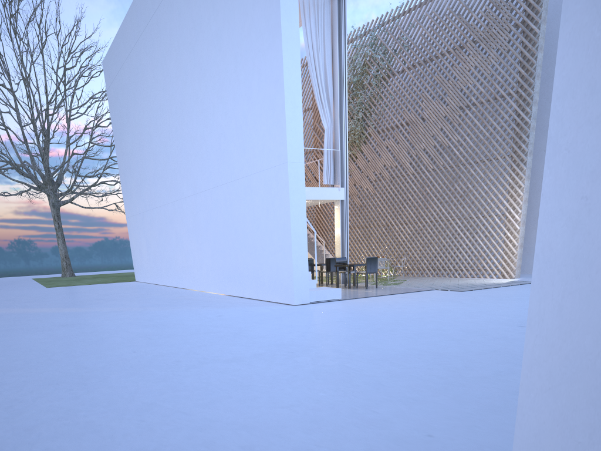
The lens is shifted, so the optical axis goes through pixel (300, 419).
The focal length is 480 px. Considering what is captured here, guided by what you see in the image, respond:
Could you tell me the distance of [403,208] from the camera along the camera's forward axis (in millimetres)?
8533

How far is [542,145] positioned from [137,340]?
7.26 m

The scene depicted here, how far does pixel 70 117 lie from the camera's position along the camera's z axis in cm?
1476

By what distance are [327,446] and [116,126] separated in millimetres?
11242

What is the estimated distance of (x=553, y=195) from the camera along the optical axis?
24.4 inches

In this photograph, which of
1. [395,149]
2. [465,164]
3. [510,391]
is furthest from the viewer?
[395,149]

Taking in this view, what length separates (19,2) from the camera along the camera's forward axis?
13357 mm

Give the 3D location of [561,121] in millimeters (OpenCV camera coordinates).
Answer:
(320, -366, 593)

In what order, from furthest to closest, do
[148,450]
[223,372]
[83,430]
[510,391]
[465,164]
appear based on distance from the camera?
[465,164] > [223,372] > [510,391] > [83,430] > [148,450]

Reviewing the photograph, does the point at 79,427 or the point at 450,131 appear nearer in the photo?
the point at 79,427

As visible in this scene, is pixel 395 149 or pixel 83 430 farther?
pixel 395 149

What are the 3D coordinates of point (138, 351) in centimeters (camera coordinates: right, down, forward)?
(-106, -45, 317)

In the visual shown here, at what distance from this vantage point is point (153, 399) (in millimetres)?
2106

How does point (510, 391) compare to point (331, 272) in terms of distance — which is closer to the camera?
point (510, 391)

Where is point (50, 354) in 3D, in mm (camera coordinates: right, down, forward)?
(-1650, -428, 3190)

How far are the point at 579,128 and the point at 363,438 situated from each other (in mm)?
1085

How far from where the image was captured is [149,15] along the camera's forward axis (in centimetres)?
712

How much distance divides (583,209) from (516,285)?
6.35m

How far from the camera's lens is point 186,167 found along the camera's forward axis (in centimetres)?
711

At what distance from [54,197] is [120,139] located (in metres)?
5.54

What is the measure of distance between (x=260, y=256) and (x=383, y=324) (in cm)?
251

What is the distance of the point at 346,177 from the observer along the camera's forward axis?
7217 millimetres

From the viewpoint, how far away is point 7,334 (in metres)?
4.17
